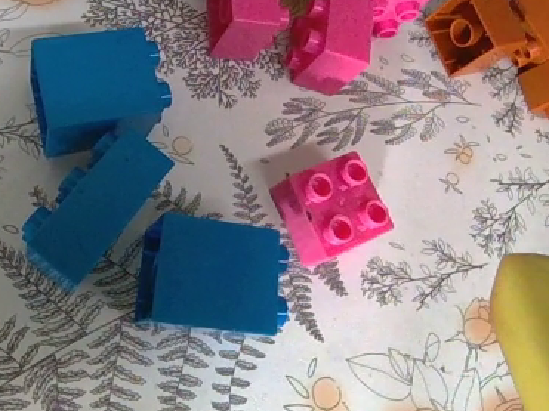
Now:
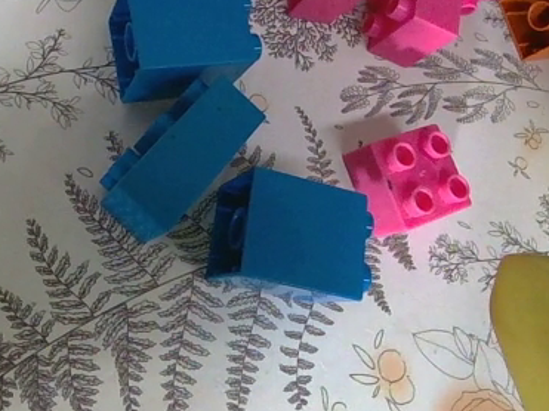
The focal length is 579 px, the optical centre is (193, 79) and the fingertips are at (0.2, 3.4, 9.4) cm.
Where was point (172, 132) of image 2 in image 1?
[81, 186]
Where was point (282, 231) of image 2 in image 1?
[192, 274]
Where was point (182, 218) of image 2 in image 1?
[101, 267]
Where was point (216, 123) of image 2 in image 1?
[125, 174]
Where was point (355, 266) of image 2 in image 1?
[269, 302]
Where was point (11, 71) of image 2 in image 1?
out of view
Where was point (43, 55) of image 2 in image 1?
out of view
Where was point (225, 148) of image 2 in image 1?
[134, 197]
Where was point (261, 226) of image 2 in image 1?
[171, 271]
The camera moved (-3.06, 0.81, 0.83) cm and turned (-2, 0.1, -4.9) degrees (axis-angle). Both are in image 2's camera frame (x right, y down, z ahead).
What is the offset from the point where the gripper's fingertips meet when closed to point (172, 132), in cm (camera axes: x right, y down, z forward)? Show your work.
Same point in image 1: (81, 186)
Lens distortion: small
With the camera's turn undone = (81, 186) rotated by (2, -0.1, 4.9) degrees = (73, 155)
Shift in x = 73 - 172 = -99 px
Pixels from centre = 73 - 193 = -120 px
Depth = (focal length × move right - pixels from centre × move ahead) / shift = (579 × (-3.06) - (-120) × 0.83) / (-99) = (-1771.74 - (-99.6)) / (-99) = -1672.14 / (-99) = 16.9 cm
Right of the camera = (x - centre x) × depth / focal length = (172 - 193) × 16.9 / 579 = -0.6 cm
Down from the camera = (y - centre y) × depth / focal length = (132 - 79) × 16.9 / 579 = 1.5 cm
Offset = (right, down, depth) - fingertips = (-0.6, 1.5, 16.9) - (0.2, 3.4, 9.4) = (-0.8, -1.9, 7.5) cm
Between the fingers? no
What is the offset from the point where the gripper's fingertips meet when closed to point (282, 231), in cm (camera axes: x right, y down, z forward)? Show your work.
Same point in image 1: (192, 274)
Lens distortion: small
With the camera's turn undone = (192, 274) rotated by (2, -0.1, 4.9) degrees = (175, 251)
Shift in x = 175 - 282 = -107 px
Pixels from centre = 175 - 193 = -18 px
Depth = (focal length × move right - pixels from centre × move ahead) / shift = (579 × (-3.06) - (-18) × 0.83) / (-107) = (-1771.74 - (-14.94)) / (-107) = -1756.8 / (-107) = 16.4 cm
Right of the camera = (x - centre x) × depth / focal length = (282 - 193) × 16.4 / 579 = 2.5 cm
Down from the camera = (y - centre y) × depth / focal length = (231 - 79) × 16.4 / 579 = 4.3 cm
Offset = (right, down, depth) - fingertips = (2.5, 4.3, 16.4) - (0.2, 3.4, 9.4) = (2.3, 0.9, 7.0) cm
Between the fingers? no
